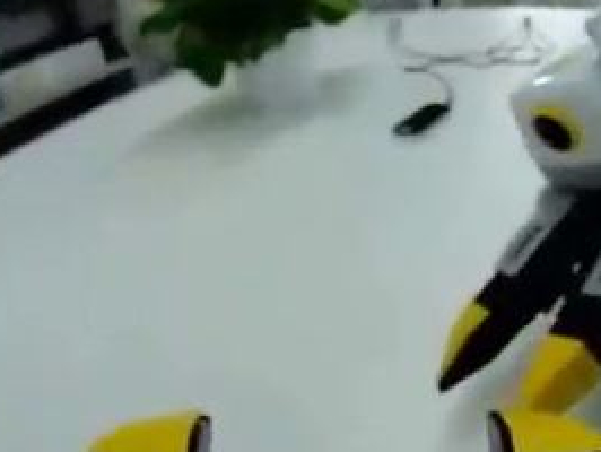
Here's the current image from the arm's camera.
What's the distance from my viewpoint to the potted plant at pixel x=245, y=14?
67.9 cm
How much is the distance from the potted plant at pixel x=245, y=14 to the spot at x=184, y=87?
48.6 cm
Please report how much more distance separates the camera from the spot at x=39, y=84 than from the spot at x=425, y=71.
127.5 cm
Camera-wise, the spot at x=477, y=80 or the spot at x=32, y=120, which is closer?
the spot at x=477, y=80
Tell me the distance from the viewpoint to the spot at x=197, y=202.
53.7 cm
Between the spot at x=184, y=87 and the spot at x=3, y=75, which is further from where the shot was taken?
the spot at x=3, y=75
